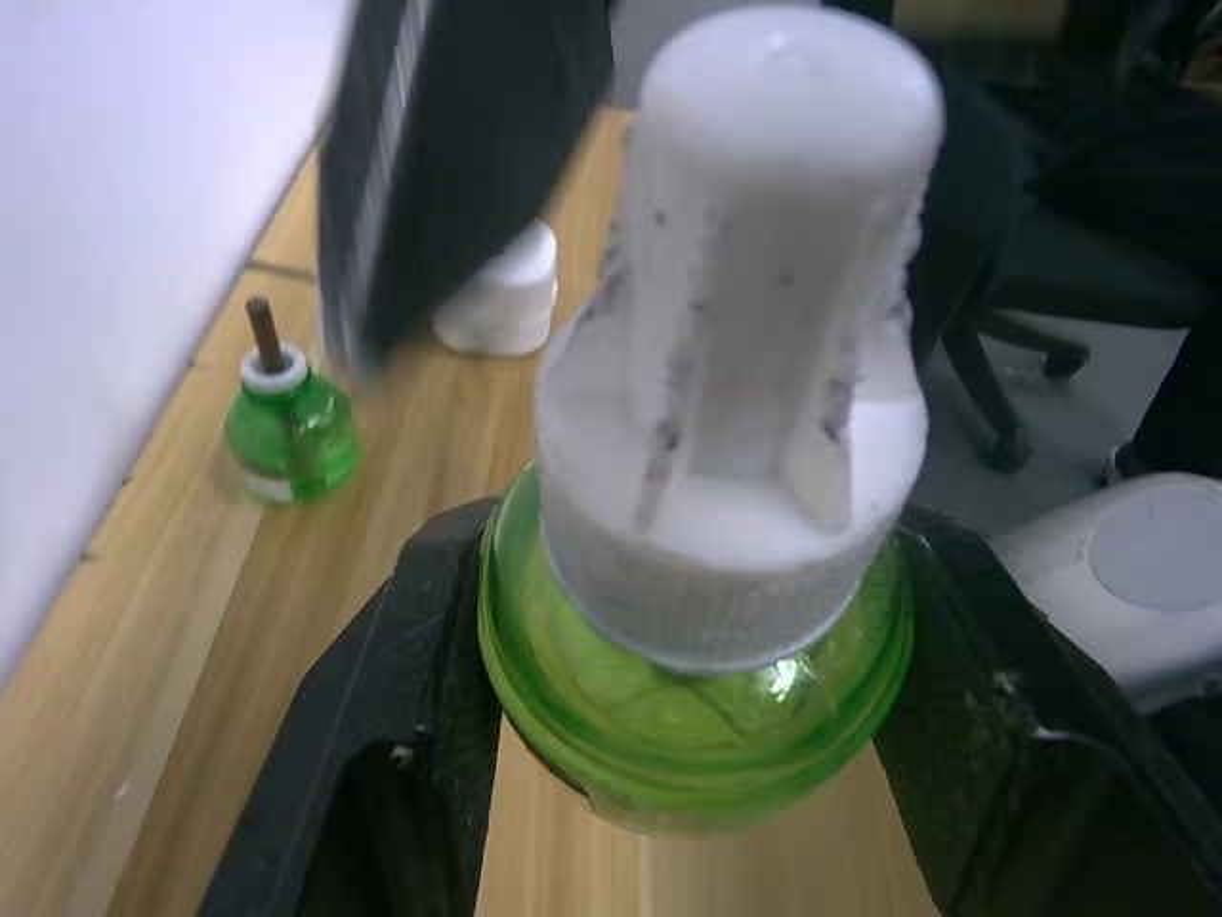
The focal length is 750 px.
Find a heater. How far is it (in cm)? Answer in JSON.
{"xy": [499, 308], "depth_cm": 32.2}
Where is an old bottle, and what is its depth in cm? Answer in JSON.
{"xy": [291, 434], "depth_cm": 26.3}
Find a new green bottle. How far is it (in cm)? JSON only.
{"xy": [690, 669], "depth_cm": 6.1}
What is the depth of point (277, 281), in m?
0.370
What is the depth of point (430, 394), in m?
0.331
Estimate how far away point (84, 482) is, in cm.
26.4
